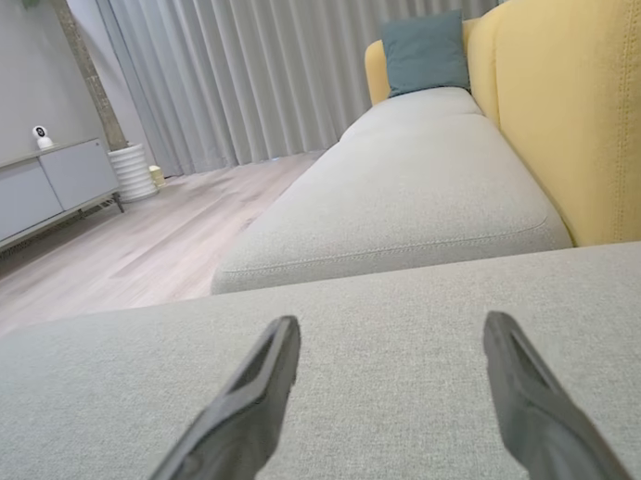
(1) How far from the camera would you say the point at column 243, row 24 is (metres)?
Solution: 3.773 m.
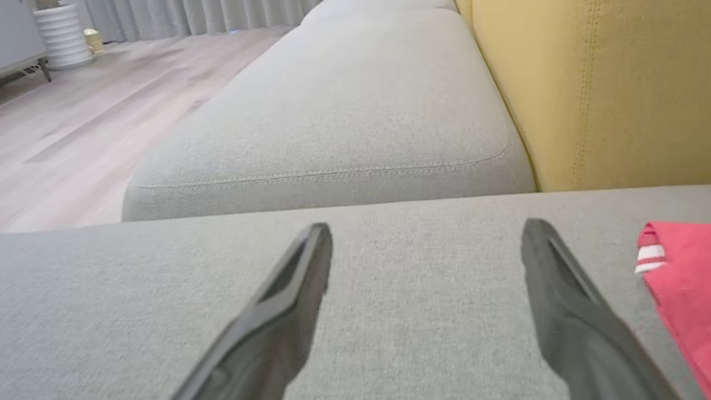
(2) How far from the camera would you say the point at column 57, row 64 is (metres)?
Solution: 3.207 m.
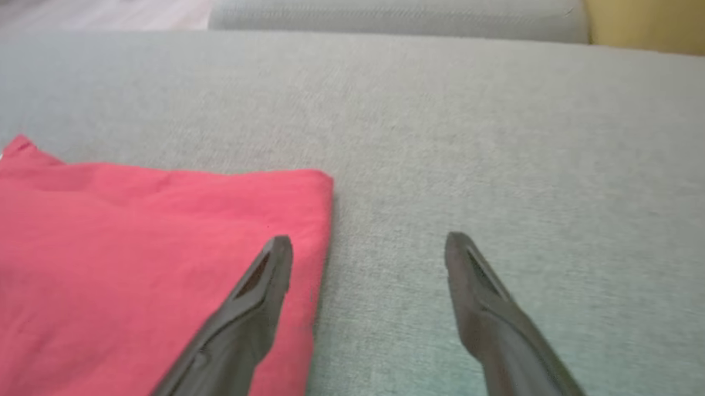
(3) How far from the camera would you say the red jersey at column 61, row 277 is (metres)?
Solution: 0.150 m.
